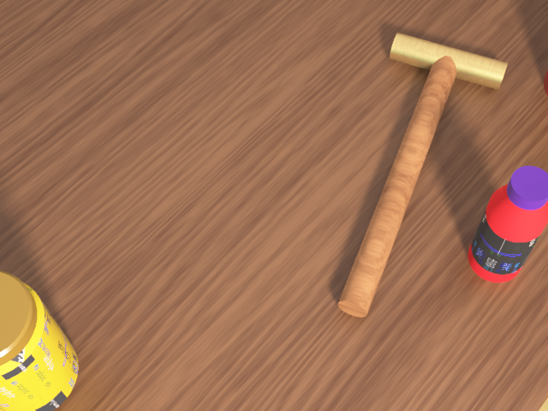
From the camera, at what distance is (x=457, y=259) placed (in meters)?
0.648

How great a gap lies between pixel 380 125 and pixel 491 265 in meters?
0.181

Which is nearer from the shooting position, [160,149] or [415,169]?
[415,169]

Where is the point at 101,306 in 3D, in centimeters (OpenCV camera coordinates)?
(-14.3, 8.4, 63.2)

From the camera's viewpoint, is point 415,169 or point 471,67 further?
point 471,67

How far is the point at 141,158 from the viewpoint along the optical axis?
0.710 metres

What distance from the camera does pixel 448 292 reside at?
24.92 inches

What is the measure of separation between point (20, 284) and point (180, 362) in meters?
0.153

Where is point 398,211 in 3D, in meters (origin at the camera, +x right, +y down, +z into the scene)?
(0.106, 0.005, 0.647)

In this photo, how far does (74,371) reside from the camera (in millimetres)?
587

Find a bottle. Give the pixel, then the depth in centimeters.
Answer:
(510,225), 56.5 centimeters

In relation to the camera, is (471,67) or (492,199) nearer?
(492,199)

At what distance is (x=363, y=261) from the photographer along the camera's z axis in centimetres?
62.2

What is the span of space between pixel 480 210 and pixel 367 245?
11.7cm

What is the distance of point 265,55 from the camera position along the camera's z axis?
0.773 meters

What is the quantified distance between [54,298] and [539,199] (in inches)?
15.49

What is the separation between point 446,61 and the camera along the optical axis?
28.76 inches

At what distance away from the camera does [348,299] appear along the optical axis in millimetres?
605
